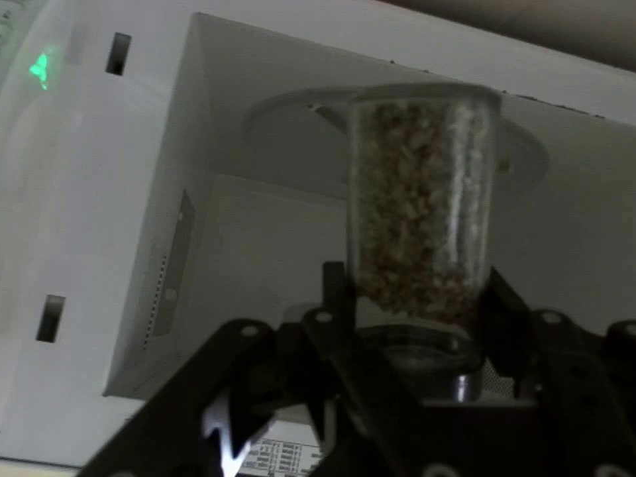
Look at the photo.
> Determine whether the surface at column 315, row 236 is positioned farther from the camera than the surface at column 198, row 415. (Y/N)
Y.
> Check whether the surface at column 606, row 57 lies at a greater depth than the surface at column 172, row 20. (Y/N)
Y.
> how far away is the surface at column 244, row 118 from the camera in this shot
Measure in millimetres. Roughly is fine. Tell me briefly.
Estimated at 429 mm.
